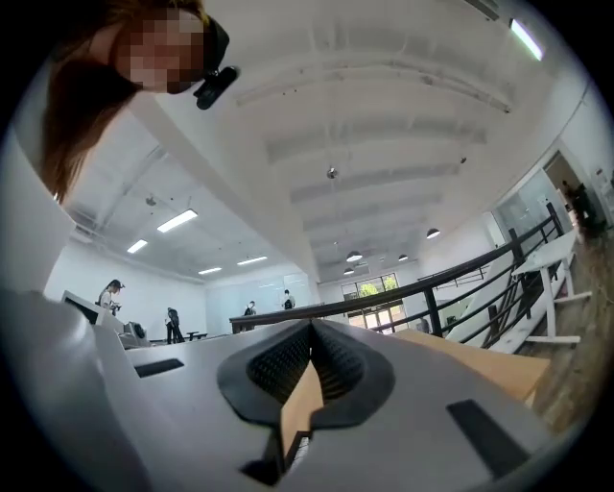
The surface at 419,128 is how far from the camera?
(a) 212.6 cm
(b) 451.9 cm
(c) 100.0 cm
a
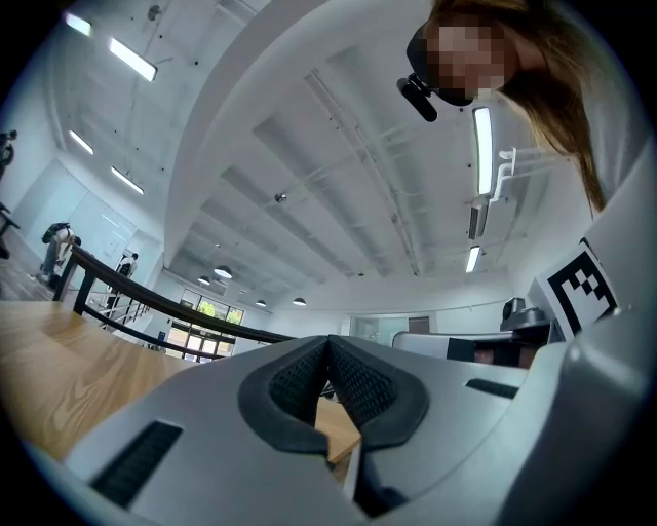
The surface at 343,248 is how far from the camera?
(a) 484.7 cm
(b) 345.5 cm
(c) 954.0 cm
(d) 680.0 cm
a
